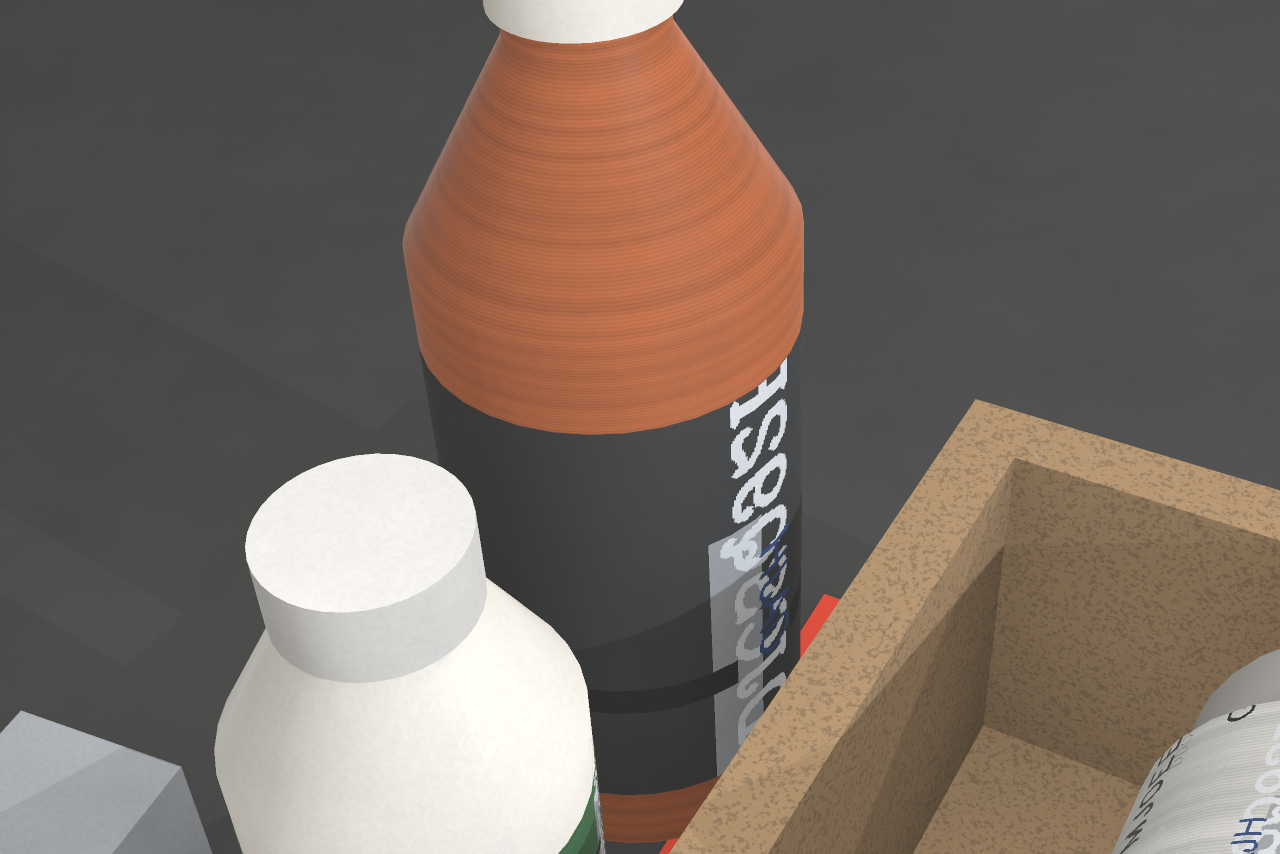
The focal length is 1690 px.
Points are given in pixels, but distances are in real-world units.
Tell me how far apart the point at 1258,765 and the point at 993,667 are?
0.10 meters

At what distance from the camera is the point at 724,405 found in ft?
0.87

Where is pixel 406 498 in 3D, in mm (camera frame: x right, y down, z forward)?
(-31, 9, 224)

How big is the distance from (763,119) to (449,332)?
30.0 centimetres

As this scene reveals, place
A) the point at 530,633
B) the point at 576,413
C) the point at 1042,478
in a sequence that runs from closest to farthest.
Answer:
the point at 530,633, the point at 576,413, the point at 1042,478

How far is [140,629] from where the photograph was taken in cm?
38.1

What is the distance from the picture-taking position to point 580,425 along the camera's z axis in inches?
10.26

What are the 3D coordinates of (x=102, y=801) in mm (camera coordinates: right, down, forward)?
(-97, 68, 304)

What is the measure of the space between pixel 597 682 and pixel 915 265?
21.5 cm

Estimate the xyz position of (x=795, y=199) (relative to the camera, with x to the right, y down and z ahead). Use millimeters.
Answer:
(25, -37, 274)

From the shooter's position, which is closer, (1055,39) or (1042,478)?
(1042,478)

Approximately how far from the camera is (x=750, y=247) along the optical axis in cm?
25.7

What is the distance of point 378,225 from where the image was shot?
1.658 feet

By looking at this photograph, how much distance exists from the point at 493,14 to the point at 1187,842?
151mm

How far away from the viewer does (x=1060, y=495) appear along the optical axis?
0.970 ft

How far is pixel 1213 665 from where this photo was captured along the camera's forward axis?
300mm

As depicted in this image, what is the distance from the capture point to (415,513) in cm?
22.1

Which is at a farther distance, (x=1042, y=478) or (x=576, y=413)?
(x=1042, y=478)

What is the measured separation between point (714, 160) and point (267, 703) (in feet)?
0.34

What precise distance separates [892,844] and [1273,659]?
7.8cm

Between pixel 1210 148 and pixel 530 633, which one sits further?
pixel 1210 148

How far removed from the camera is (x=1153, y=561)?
0.962 ft

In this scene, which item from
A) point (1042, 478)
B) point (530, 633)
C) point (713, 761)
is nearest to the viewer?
point (530, 633)
